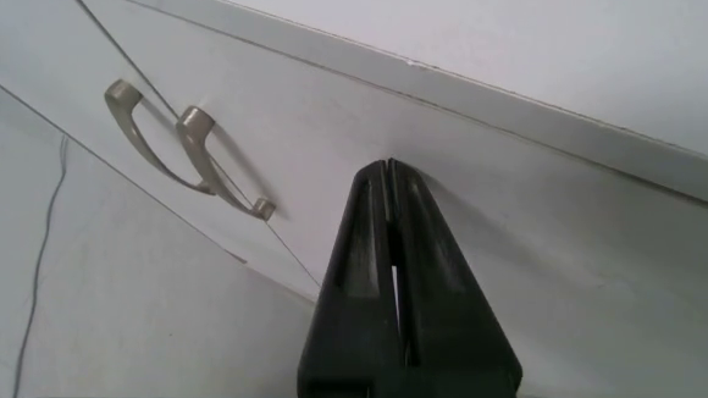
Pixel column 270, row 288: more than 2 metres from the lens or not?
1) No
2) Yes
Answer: 1) No
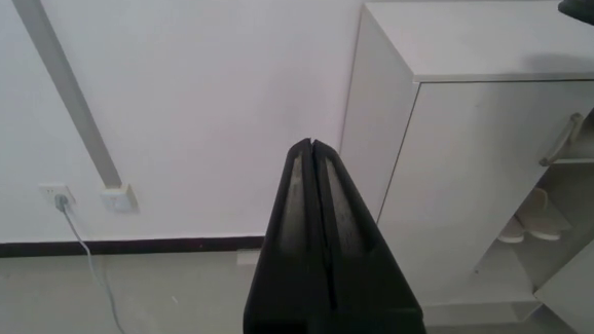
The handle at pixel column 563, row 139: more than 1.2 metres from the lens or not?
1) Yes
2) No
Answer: 2) No
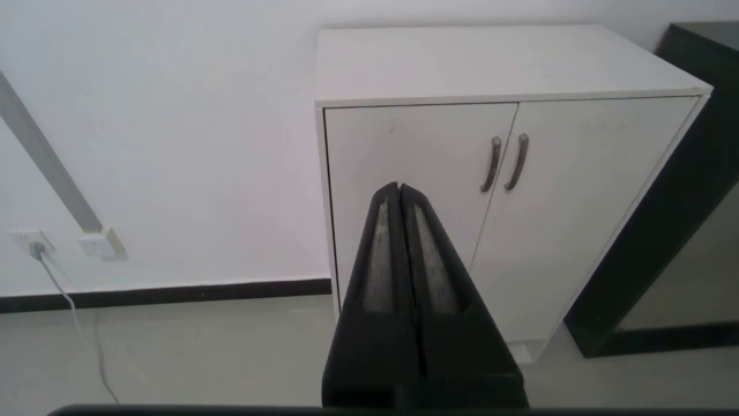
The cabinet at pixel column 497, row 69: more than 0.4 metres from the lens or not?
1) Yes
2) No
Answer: 1) Yes
